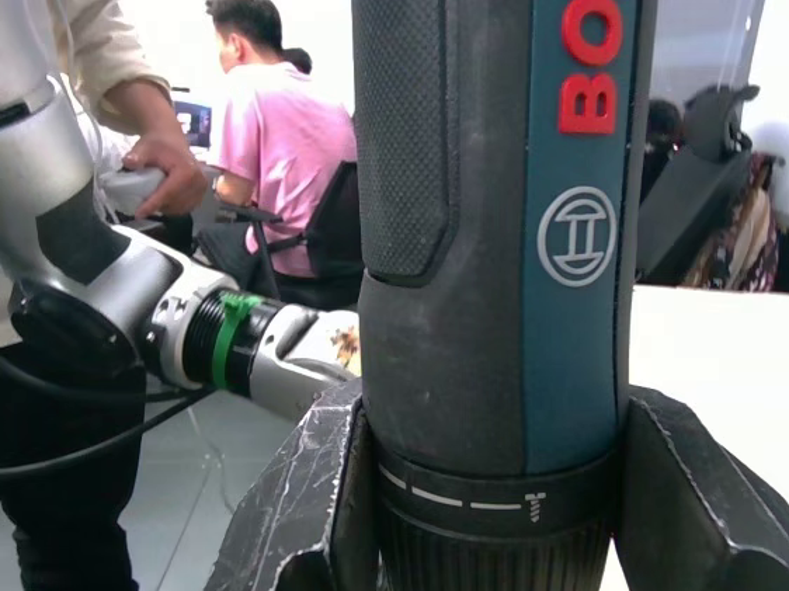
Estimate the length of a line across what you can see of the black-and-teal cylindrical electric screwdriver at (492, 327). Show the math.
Actual size: about 3.5 cm
Edges: (361, 327), (628, 327)
Apparent size = 628 - 361 = 267 px
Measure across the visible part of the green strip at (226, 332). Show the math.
Actual size: about 4.0 cm
Edges: (212, 369), (242, 295)
Apparent size = sqrt((242 - 212)^2 + (369 - 295)^2) = 80 px
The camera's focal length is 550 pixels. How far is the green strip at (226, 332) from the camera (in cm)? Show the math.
Depth = focal length * actual size / apparent size = 550 * 4.0 / 80 = 27.5 cm
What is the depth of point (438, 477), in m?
0.07
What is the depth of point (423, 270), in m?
0.07
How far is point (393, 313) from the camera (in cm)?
6.9
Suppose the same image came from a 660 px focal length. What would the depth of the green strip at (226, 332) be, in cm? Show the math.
Depth = focal length * actual size / apparent size = 660 * 4.0 / 80 = 33.0 cm
